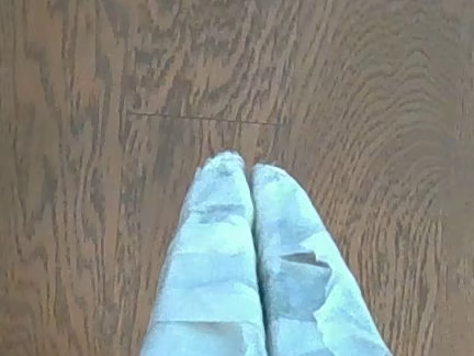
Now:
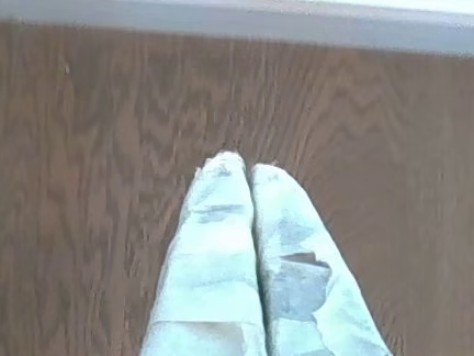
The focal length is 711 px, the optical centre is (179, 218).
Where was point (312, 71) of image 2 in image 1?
out of view
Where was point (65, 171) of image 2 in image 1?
[45, 23]
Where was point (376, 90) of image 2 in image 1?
out of view
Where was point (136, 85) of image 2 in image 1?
out of view
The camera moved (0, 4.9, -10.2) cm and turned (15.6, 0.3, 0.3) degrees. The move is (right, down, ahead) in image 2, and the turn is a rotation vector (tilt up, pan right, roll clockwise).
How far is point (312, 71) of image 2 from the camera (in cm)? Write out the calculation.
In image 1: out of view, so can't triangulate
Depth ≈ 71.5 cm
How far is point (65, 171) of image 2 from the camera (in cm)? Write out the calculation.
In image 1: (45, 23)
Lens distortion: small
Without the rotation = (45, 23) rotated by (-15.6, -0.3, -0.3) degrees = (45, 222)
Parallax in y = 222 - 171 = 51 px
Pixels from centre = 222 - 218 = 4 px
Depth = (focal length × move down - pixels from centre × move ahead) / parallax = (711 × 4.9 - 4 × (-10.2)) / 51 = (3483.9 - (-40.8)) / 51 = 3524.7 / 51 = 69.1 cm
